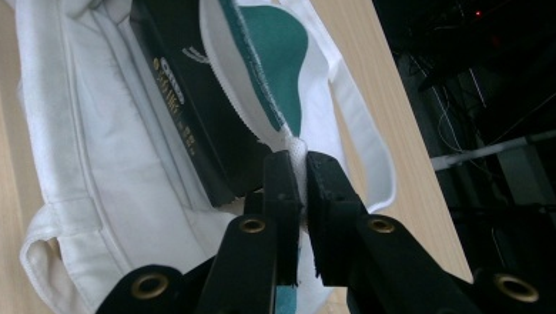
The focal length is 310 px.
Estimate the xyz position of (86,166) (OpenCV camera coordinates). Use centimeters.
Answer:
(-13.0, 0.6, 20.6)

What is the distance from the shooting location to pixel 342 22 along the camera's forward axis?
0.459 meters

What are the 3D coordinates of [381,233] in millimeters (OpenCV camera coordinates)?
(23, 17, 70)

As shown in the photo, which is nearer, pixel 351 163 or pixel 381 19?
pixel 351 163

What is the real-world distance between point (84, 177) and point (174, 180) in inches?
2.37

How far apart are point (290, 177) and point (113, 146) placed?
18.5 cm

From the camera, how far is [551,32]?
143.8 centimetres

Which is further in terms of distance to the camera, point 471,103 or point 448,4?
point 471,103

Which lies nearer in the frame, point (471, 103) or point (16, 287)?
point (16, 287)

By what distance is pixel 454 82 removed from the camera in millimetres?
1973

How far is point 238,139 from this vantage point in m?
0.243

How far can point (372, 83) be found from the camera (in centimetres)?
45.5

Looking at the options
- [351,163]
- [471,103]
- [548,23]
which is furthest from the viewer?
[471,103]

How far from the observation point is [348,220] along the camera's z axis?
3.02 inches

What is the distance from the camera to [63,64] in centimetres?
20.9

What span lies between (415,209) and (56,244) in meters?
0.405

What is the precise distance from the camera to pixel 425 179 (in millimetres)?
459

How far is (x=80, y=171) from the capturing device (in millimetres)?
204

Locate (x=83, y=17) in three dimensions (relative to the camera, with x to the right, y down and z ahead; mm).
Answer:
(-145, -103, 225)

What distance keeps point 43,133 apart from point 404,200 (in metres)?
0.398

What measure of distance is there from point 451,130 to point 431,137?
21.9 cm

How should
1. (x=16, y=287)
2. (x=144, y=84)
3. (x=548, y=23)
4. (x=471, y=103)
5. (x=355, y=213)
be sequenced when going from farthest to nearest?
(x=471, y=103) → (x=548, y=23) → (x=144, y=84) → (x=16, y=287) → (x=355, y=213)

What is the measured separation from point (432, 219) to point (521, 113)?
5.643ft
